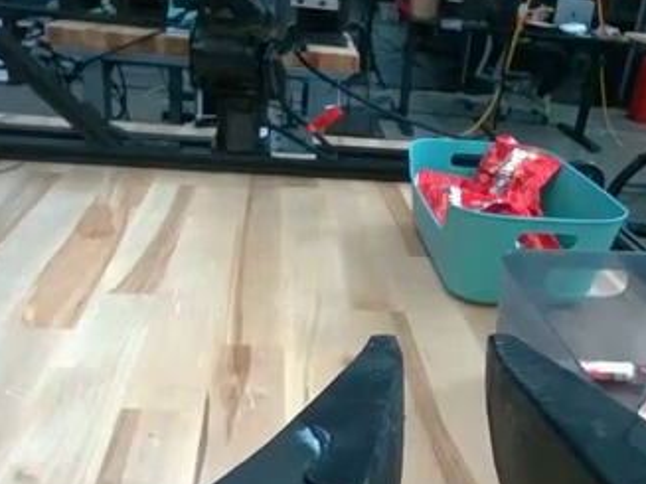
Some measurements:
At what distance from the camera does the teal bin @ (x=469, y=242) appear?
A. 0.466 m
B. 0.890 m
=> A. 0.466 m
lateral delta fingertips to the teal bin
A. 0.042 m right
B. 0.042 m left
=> A. 0.042 m right
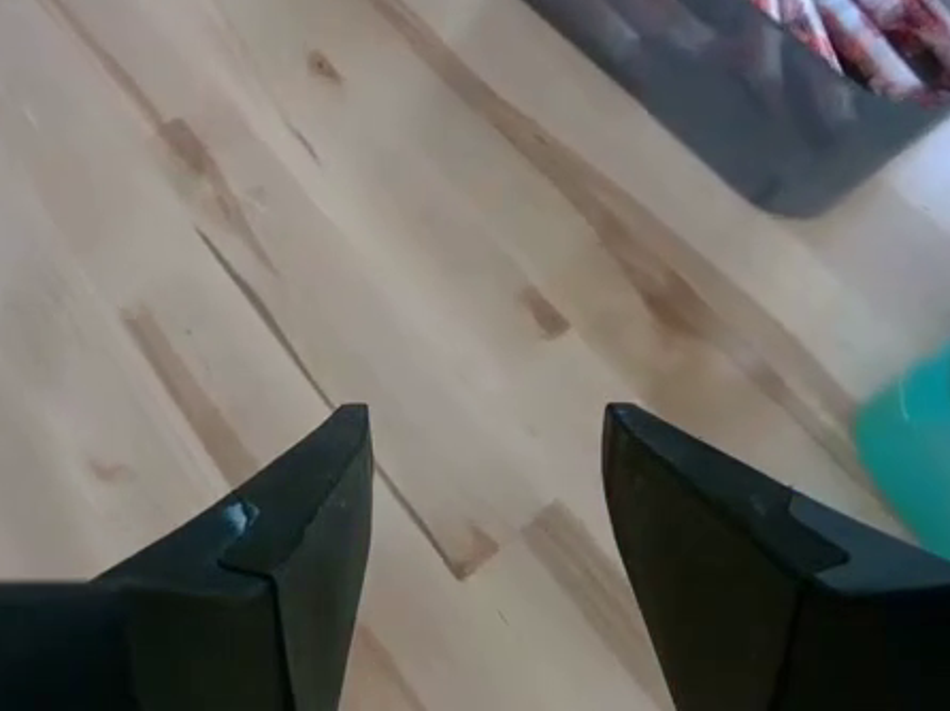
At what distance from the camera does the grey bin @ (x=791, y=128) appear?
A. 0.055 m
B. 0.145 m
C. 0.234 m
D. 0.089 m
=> C. 0.234 m
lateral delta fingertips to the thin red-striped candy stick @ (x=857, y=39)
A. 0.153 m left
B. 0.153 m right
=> B. 0.153 m right
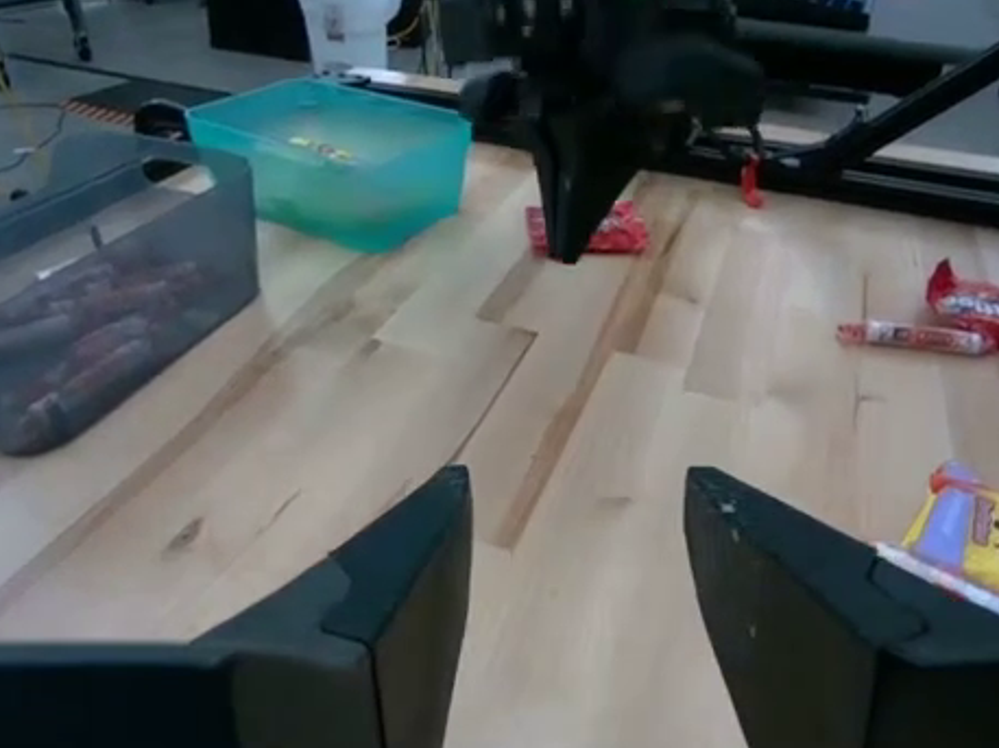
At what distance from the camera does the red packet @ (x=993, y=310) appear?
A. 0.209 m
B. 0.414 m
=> B. 0.414 m
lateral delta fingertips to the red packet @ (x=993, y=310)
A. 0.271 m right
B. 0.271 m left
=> A. 0.271 m right
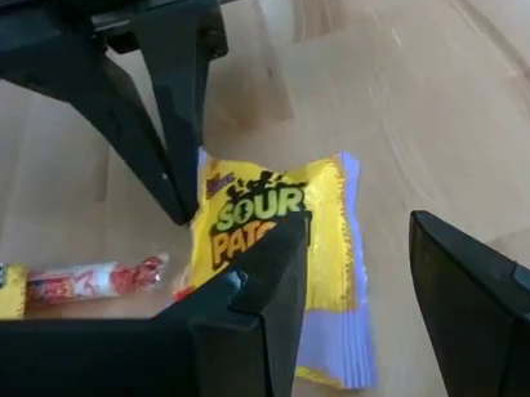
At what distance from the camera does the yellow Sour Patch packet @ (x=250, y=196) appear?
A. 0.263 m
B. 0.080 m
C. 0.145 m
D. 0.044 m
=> C. 0.145 m
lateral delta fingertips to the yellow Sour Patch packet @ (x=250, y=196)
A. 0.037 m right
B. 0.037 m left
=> B. 0.037 m left
